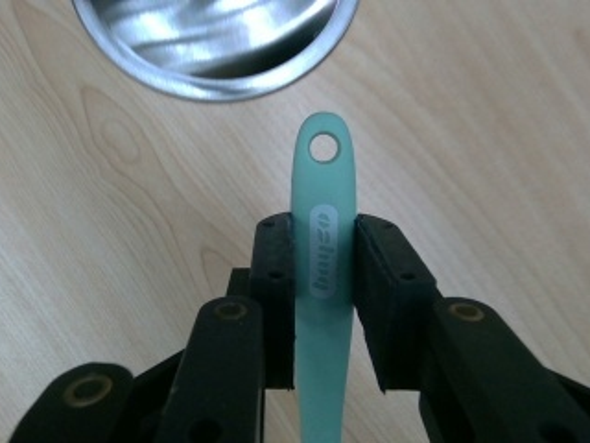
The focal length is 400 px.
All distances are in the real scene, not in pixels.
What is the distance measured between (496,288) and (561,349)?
0.045 metres

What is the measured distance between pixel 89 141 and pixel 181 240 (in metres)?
0.067

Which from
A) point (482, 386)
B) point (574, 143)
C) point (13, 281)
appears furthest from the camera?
point (574, 143)

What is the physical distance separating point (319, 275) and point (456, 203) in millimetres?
126

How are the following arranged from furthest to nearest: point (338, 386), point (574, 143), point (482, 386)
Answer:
point (574, 143) → point (338, 386) → point (482, 386)

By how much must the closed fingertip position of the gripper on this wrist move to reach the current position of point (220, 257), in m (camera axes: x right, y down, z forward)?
(-0.043, 0.011, 0.082)

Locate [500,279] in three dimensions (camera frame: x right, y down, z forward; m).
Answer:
(0.104, 0.029, 0.203)

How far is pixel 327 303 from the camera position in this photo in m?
0.108

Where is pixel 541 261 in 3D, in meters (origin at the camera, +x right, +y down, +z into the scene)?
(0.125, 0.020, 0.205)

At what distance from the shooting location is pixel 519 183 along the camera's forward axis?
0.206 meters

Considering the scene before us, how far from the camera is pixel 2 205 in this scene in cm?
19.0

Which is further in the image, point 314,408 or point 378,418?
point 378,418

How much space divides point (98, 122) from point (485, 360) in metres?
0.197

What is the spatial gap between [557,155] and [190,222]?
0.626ft

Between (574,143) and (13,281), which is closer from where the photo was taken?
(13,281)

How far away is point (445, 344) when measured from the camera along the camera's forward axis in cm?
6.6

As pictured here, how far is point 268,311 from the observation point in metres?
0.076

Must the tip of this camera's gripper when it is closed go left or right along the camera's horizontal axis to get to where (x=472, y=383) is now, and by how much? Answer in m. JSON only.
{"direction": "right", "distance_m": 0.017}

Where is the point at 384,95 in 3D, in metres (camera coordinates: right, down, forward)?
(0.046, -0.065, 0.205)

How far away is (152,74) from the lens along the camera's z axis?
0.643 ft

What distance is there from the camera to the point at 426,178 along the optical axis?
20.4 centimetres

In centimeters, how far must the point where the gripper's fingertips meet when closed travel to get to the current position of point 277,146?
9.9

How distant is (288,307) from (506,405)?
0.127 ft

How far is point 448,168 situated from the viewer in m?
0.205

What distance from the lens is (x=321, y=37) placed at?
0.664 feet

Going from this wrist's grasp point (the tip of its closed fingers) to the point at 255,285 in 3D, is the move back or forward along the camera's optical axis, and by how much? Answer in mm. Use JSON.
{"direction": "back", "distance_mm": 37}
